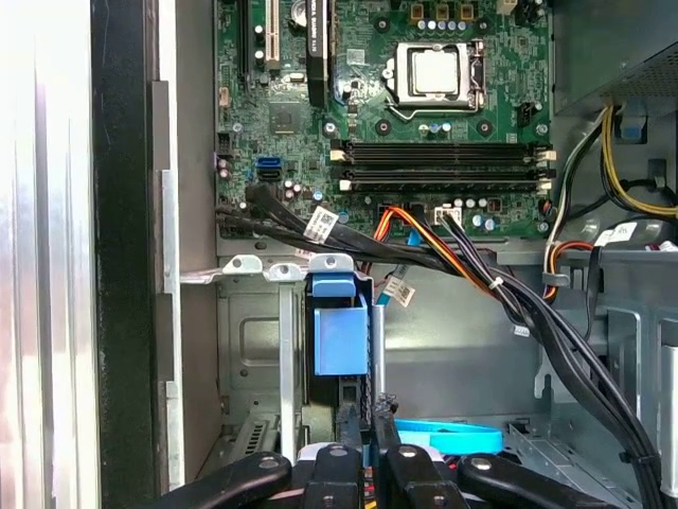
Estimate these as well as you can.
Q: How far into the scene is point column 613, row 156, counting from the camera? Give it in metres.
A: 0.322
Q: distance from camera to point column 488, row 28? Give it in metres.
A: 0.305
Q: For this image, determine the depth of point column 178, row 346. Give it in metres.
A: 0.152
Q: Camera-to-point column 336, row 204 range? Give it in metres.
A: 0.302
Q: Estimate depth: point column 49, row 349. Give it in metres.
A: 0.313
